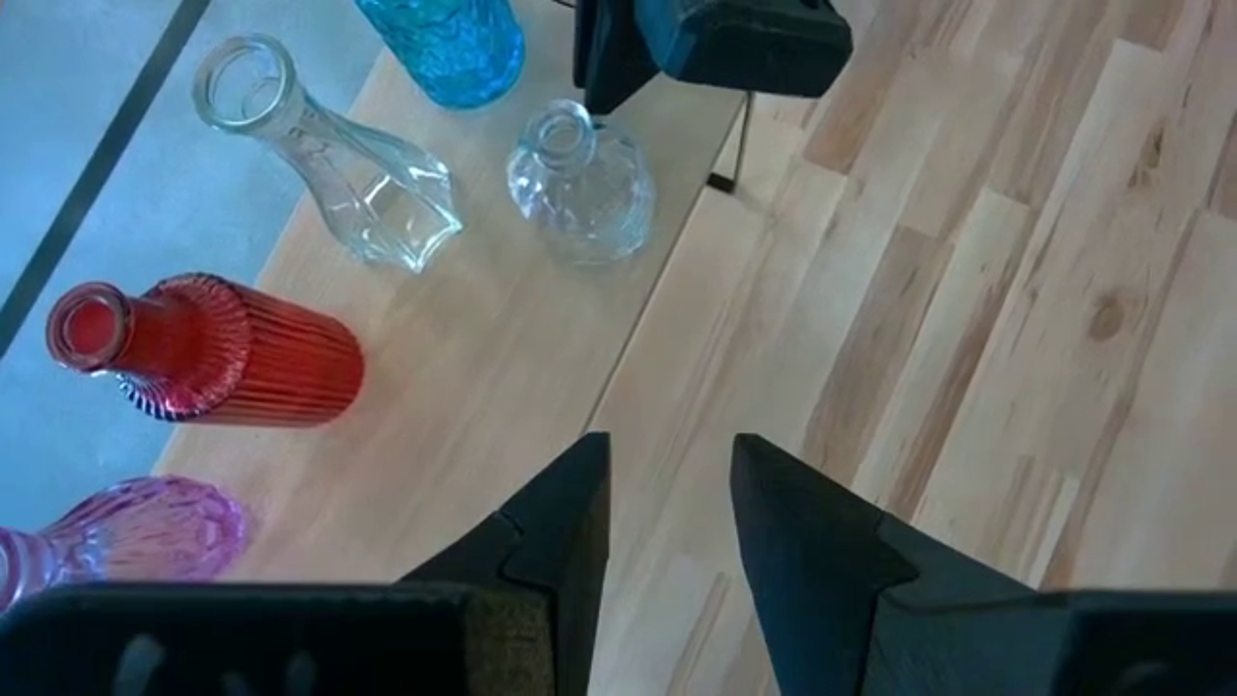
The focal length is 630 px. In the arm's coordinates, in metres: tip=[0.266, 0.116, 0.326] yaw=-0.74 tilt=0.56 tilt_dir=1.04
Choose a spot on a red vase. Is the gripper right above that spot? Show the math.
Red vase: pixel (203, 348)
Where the gripper would land: (702, 476)
Gap right in the image ≈ -0.178 m
Gap up in the image ≈ 0.044 m
Image right, in the arm's axes = (cos(yaw), sin(yaw)) = (cos(-0.74), sin(-0.74)) = (0.738, -0.674)
Image up, in the arm's axes = (-sin(yaw), cos(yaw)) = (0.674, 0.738)
Move = gap right × image right + gap up × image up = -0.178 × (0.738, -0.674) + 0.044 × (0.674, 0.738) = (-0.102, 0.152) m
Goal = tip + move = (0.266, 0.116) + (-0.102, 0.152) = (0.164, 0.268) m
Distance to move = √((-0.102)² + 0.152²) = 0.183 m
Lined up (within 0.02 m)? 0.183 ≥ 0.02, so no
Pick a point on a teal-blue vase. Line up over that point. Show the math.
Teal-blue vase: pixel (445, 39)
Where the gripper would land: (702, 476)
Gap right in the image ≈ -0.109 m
Gap up in the image ≈ 0.193 m
Image right, in the arm's axes = (cos(yaw), sin(yaw)) = (cos(-0.74), sin(-0.74)) = (0.738, -0.674)
Image up, in the arm's axes = (-sin(yaw), cos(yaw)) = (0.674, 0.738)
Move = gap right × image right + gap up × image up = -0.109 × (0.738, -0.674) + 0.193 × (0.674, 0.738) = (0.050, 0.216) m
Goal = tip + move = (0.266, 0.116) + (0.050, 0.216) = (0.316, 0.332) m
Distance to move = √(0.050² + 0.216²) = 0.222 m
Lined up already (within 0.02 m)? 0.222 ≥ 0.02, so no
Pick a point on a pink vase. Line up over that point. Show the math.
Pink vase: pixel (116, 532)
Where the gripper would land: (702, 476)
Gap right in the image ≈ -0.228 m
Gap up in the image ≈ -0.024 m
Image right, in the arm's axes = (cos(yaw), sin(yaw)) = (cos(-0.74), sin(-0.74)) = (0.738, -0.674)
Image up, in the arm's axes = (-sin(yaw), cos(yaw)) = (0.674, 0.738)
Move = gap right × image right + gap up × image up = -0.228 × (0.738, -0.674) + (-0.024) × (0.674, 0.738) = (-0.184, 0.136) m
Goal = tip + move = (0.266, 0.116) + (-0.184, 0.136) = (0.082, 0.252) m
Distance to move = √((-0.184)² + 0.136²) = 0.229 m
Lined up already (within 0.02 m)? 0.229 ≥ 0.02, so no
